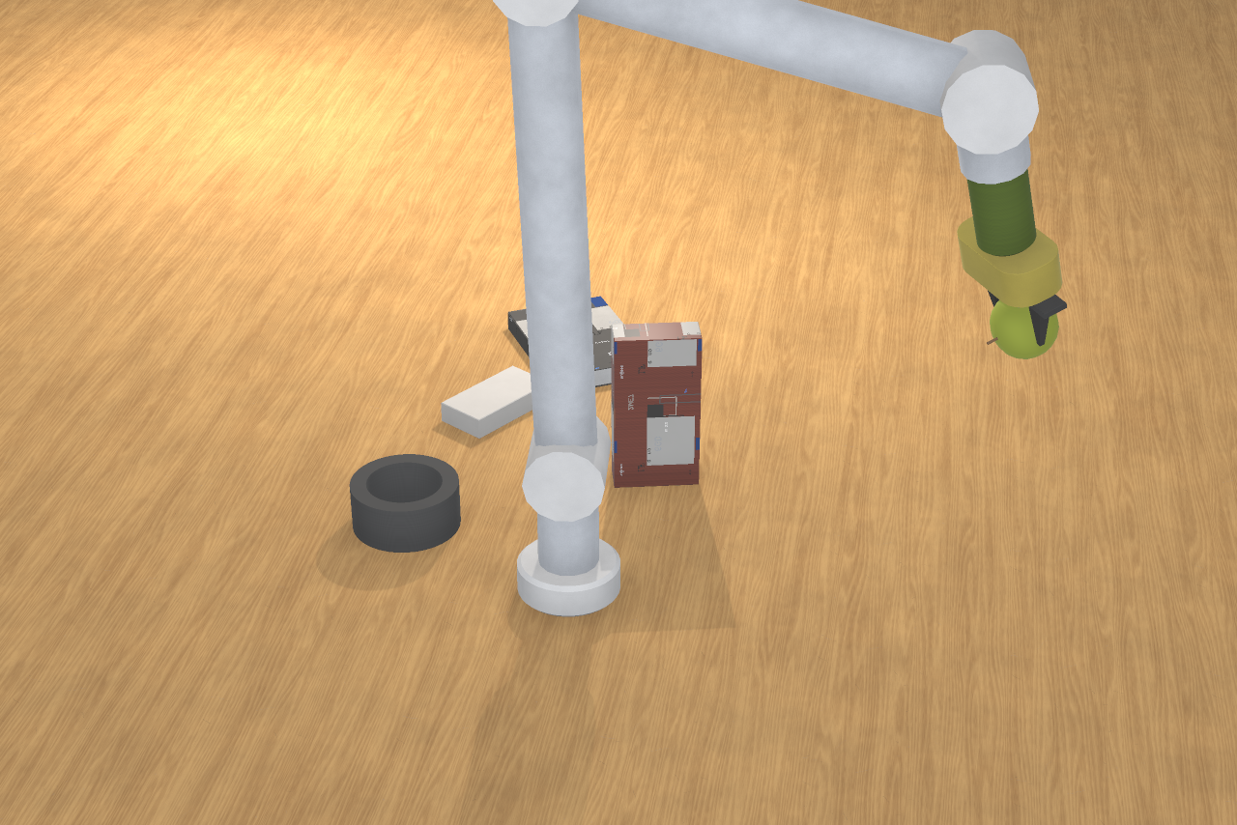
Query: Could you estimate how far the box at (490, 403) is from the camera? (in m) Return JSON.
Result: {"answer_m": 2.20}
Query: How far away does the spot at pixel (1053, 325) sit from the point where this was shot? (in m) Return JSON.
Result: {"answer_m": 1.74}
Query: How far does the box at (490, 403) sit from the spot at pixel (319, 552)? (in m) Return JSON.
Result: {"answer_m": 0.30}
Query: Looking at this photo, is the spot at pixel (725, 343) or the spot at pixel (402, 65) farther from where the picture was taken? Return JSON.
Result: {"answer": "spot at pixel (402, 65)"}
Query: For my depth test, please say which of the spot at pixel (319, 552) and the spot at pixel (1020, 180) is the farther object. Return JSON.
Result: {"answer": "spot at pixel (319, 552)"}
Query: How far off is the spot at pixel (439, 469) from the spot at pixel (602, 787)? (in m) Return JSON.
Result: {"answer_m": 0.46}
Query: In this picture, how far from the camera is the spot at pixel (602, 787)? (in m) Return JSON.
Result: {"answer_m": 1.68}
